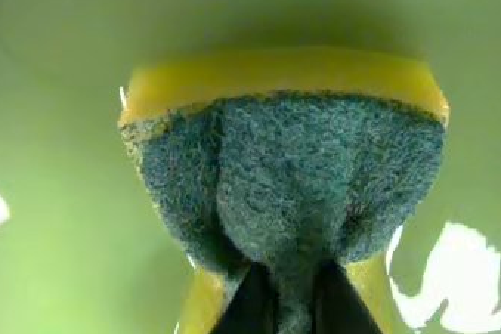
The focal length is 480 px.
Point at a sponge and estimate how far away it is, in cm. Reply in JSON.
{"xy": [285, 169], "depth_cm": 8.3}
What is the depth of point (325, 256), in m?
0.089
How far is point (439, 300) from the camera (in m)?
0.116
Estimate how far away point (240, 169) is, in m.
0.083
